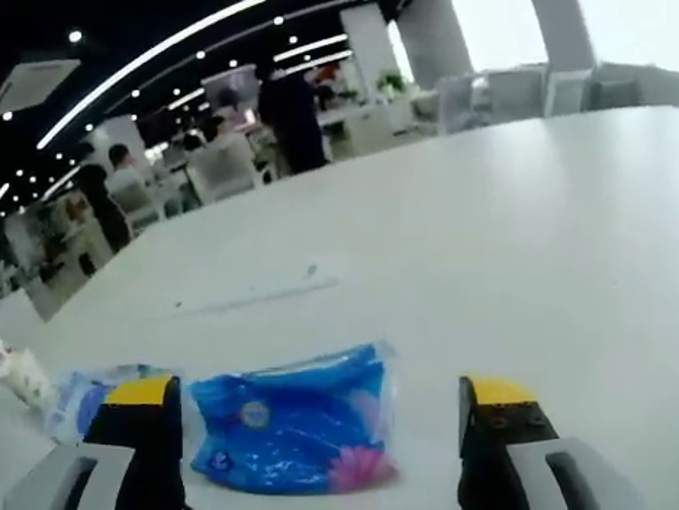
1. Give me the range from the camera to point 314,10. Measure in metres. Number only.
3.84
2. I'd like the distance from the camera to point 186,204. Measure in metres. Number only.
3.04
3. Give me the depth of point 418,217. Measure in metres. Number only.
0.41
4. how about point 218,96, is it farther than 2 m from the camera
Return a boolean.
True
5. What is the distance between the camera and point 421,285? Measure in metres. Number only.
0.28
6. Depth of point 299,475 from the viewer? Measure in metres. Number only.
0.14
